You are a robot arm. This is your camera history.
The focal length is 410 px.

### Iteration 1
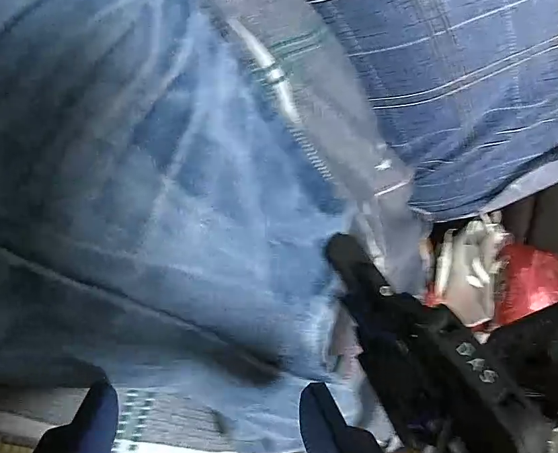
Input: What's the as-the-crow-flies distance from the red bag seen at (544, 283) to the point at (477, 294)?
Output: Approximately 0.132 m.
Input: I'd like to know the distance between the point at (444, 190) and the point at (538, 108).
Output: roughly 0.196 m
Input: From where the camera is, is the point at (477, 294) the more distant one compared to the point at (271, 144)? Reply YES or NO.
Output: YES.

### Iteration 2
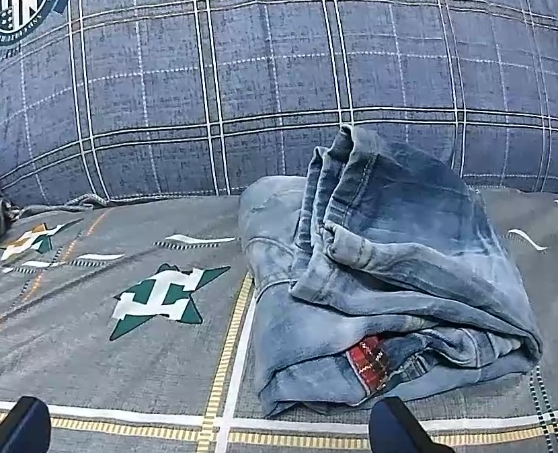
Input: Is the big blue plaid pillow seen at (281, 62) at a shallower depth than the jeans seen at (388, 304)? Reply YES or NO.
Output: NO.
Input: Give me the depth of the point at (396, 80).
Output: Maybe 0.478 m.
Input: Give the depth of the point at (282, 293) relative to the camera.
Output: Maybe 0.235 m.
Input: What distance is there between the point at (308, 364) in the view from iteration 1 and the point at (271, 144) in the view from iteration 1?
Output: About 0.115 m apart.
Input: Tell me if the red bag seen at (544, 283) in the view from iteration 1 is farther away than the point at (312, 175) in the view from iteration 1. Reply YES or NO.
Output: YES.
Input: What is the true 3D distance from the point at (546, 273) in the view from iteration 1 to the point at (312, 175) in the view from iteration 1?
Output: Close to 0.593 m.
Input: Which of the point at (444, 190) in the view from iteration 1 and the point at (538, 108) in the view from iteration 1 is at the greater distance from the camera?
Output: Looks like the point at (444, 190) in the view from iteration 1.
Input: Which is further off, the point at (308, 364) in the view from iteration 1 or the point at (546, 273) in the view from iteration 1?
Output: The more distant is the point at (546, 273) in the view from iteration 1.
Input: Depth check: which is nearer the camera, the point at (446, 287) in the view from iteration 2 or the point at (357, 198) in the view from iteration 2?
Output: The point at (446, 287) in the view from iteration 2.
